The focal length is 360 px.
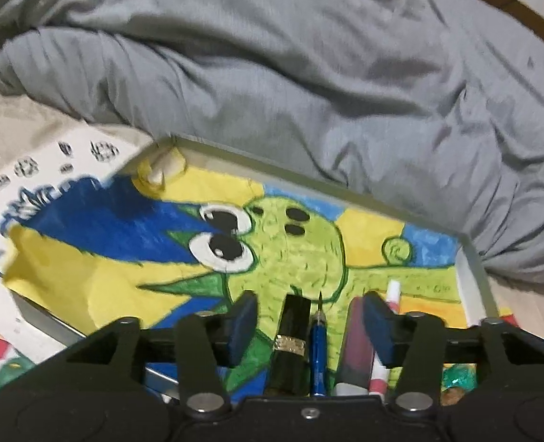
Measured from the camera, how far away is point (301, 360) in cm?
20.6

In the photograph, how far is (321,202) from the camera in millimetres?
376

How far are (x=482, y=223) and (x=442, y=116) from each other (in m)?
0.154

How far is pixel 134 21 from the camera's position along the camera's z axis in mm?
377

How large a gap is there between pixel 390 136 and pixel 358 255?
0.455 ft

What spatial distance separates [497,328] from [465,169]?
0.323m

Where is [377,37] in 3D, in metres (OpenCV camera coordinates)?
(0.125, -0.227, 0.384)

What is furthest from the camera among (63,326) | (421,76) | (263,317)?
(421,76)

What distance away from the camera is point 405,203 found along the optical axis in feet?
1.202

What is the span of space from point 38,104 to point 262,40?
329mm

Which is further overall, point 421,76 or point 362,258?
point 421,76

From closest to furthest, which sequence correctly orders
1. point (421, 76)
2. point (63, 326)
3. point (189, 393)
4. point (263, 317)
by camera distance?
point (189, 393) → point (63, 326) → point (263, 317) → point (421, 76)

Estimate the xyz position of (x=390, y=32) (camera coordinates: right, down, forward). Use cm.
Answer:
(14.6, -24.2, 39.1)

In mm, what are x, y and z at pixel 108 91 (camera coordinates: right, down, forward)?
(-212, -161, 398)

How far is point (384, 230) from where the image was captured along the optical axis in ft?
1.198

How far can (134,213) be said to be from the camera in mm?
299

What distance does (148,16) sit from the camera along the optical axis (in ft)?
1.214

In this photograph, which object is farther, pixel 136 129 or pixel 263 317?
pixel 136 129

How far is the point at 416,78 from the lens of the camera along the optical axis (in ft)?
1.326

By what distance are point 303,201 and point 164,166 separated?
152 mm

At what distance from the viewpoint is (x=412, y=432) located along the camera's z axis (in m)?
0.050

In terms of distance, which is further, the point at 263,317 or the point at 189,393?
the point at 263,317

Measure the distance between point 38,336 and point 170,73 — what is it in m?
0.313
